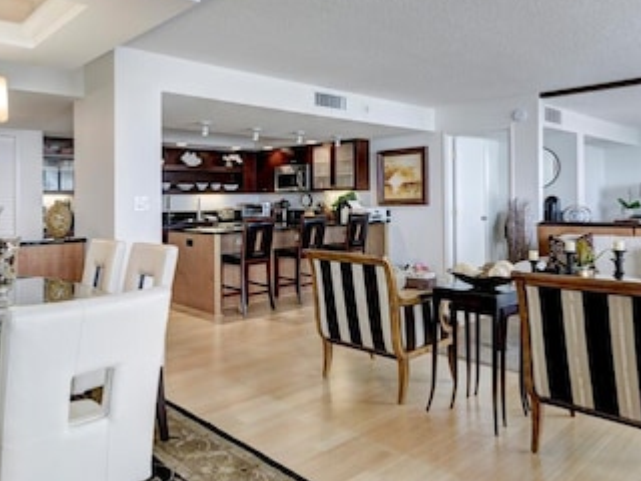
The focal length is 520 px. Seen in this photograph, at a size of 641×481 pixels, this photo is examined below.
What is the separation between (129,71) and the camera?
13.2ft

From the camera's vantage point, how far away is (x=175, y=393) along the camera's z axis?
330 centimetres

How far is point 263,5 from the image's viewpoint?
325 cm

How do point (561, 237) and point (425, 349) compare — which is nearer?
point (425, 349)

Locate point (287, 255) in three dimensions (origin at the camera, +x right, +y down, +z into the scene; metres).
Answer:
(-0.44, 0.16, 6.35)

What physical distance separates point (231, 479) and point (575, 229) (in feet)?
13.8

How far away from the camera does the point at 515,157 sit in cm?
682

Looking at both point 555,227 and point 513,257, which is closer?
point 555,227

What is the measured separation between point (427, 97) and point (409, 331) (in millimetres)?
4211

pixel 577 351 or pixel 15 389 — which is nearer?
pixel 15 389

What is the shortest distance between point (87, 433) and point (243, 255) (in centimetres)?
404

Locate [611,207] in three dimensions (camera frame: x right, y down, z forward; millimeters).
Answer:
(5275, -662, 10426)

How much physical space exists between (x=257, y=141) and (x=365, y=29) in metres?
4.65

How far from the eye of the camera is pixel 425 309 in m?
3.39

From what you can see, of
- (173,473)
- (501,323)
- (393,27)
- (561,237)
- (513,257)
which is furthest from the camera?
(513,257)

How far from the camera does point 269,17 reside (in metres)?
3.49

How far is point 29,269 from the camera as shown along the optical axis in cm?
385

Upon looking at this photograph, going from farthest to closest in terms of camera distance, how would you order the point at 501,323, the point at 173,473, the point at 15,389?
1. the point at 501,323
2. the point at 173,473
3. the point at 15,389

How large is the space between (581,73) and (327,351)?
403cm

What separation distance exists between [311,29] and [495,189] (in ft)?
16.8

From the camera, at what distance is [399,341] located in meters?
3.21

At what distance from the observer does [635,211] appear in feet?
32.1

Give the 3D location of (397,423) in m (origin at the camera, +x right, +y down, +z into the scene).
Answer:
(0.39, 0.97, 2.97)
